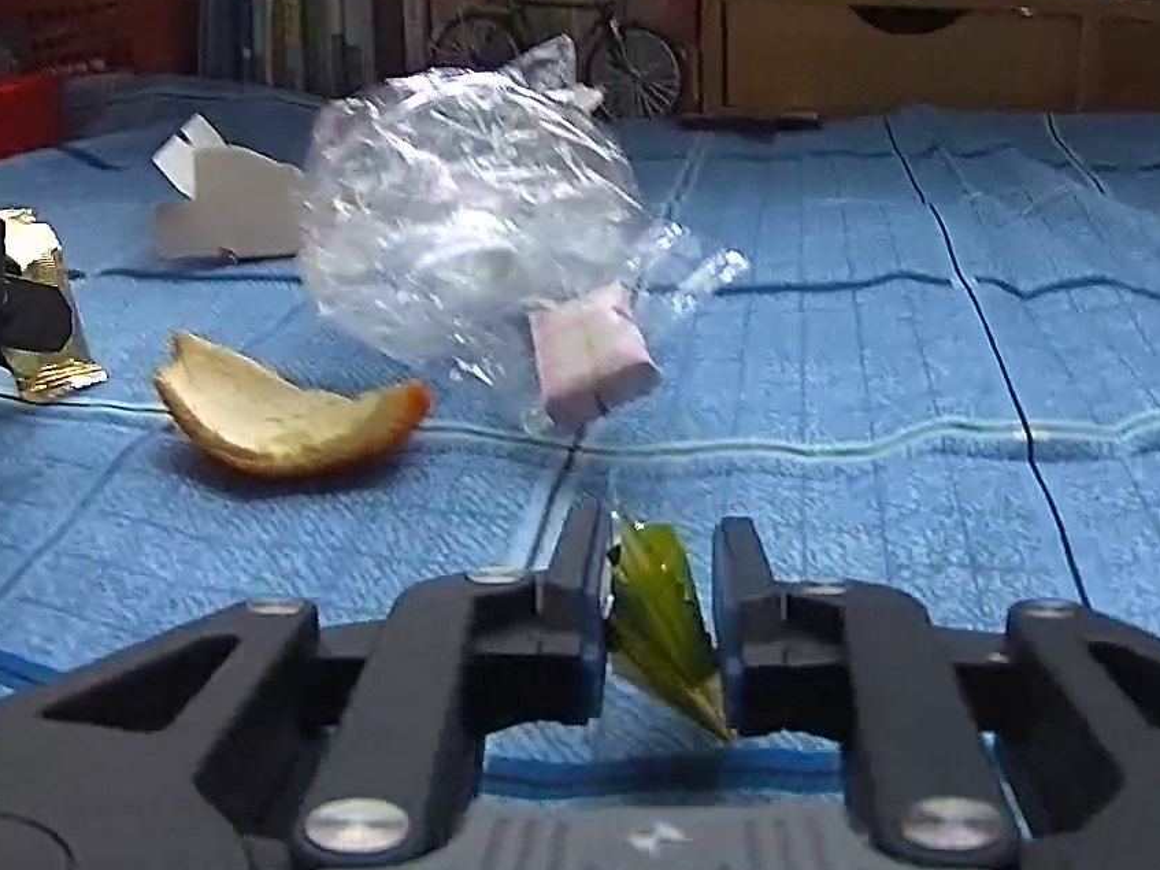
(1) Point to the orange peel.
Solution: (282, 422)
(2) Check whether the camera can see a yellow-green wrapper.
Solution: yes
